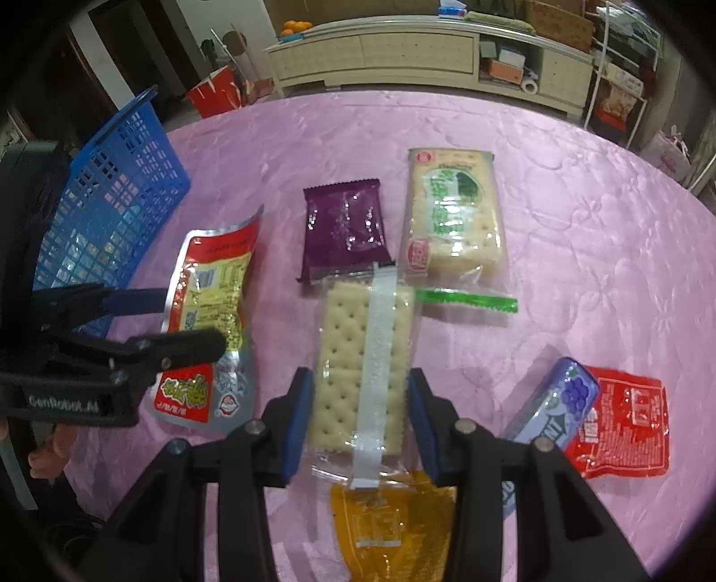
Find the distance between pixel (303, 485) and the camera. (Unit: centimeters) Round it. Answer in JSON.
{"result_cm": 11}
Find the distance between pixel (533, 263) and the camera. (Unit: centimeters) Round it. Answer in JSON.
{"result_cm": 14}
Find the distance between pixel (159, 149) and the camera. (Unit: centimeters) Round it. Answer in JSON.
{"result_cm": 18}
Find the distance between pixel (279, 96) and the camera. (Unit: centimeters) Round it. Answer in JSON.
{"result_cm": 132}
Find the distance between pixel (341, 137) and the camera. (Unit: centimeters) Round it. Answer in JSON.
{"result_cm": 22}
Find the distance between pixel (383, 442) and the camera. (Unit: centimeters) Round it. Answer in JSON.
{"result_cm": 11}
